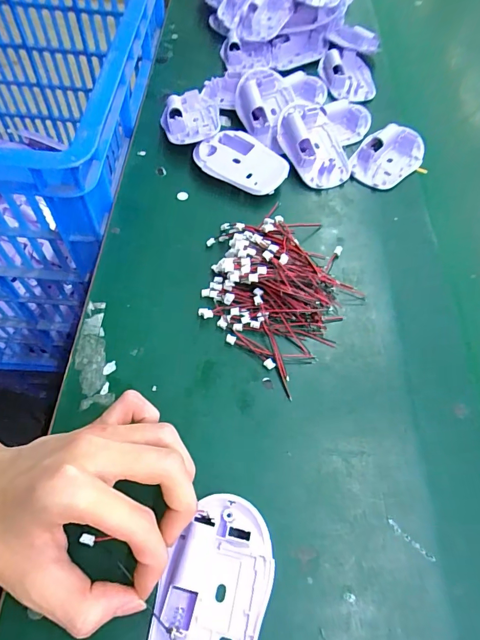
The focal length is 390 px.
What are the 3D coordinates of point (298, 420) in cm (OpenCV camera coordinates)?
(4.1, 7.0, 27.5)

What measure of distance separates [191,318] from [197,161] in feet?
0.55

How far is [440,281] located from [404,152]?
15.2 cm

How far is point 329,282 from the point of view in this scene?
317 mm

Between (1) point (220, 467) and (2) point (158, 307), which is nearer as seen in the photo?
(1) point (220, 467)

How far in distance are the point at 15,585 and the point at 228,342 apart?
0.613 feet

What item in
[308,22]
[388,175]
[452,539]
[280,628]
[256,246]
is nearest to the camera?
[280,628]

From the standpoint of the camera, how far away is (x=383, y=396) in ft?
0.94

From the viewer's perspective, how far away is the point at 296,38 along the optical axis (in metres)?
0.48

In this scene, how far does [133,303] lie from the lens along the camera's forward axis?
31.8 cm

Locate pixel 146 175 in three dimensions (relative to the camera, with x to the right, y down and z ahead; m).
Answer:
(-0.094, -0.145, 0.394)

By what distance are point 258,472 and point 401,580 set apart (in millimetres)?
102

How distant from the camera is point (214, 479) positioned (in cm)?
24.8

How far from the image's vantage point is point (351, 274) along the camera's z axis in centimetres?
33.9

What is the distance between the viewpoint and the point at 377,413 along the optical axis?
0.28m

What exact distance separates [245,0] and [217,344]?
462 millimetres

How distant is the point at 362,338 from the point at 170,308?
154mm

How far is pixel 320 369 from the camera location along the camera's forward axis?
296 mm

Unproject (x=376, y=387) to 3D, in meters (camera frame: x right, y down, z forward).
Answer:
(0.101, 0.050, 0.290)

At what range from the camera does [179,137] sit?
0.39 meters

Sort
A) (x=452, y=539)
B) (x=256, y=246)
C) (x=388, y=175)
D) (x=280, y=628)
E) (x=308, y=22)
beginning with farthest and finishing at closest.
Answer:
(x=308, y=22) > (x=388, y=175) > (x=256, y=246) > (x=452, y=539) > (x=280, y=628)

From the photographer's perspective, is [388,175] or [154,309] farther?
[388,175]

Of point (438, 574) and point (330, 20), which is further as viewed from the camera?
point (330, 20)
